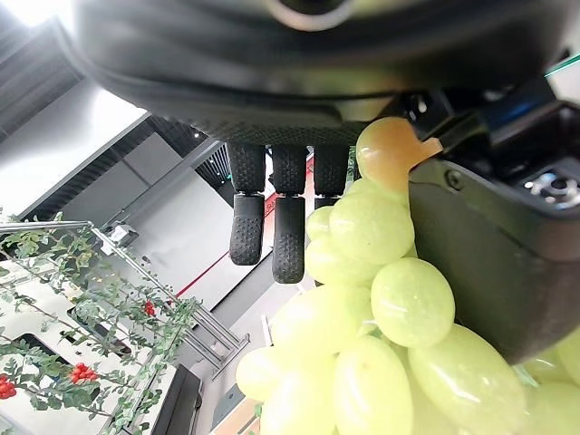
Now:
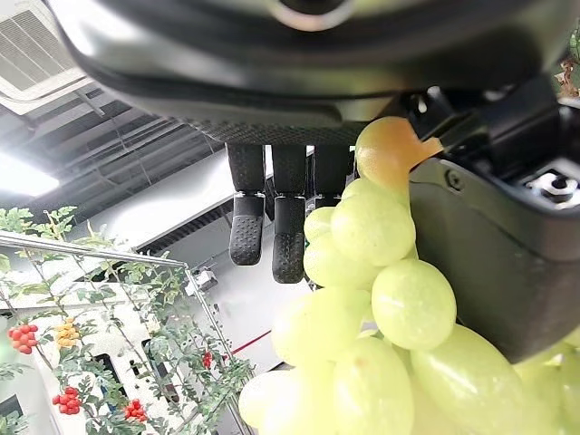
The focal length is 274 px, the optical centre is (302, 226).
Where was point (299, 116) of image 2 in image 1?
on the gripper
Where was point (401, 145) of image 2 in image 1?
moved
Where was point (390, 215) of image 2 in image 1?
moved
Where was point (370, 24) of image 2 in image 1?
on the gripper
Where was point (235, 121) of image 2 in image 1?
on the gripper
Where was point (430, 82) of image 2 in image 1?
on the gripper
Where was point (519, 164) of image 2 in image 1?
on the gripper
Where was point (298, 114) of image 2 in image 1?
on the gripper
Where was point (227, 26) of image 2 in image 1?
on the gripper
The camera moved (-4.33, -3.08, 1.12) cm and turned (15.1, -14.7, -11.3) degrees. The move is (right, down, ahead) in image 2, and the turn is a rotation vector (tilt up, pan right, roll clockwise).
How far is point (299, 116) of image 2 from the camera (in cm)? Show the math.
In image 1: it moves with the camera, so can't triangulate
Depth ≈ 6.3 cm
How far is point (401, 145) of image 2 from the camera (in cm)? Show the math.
In image 1: it moved, so can't triangulate
Depth ≈ 7.7 cm
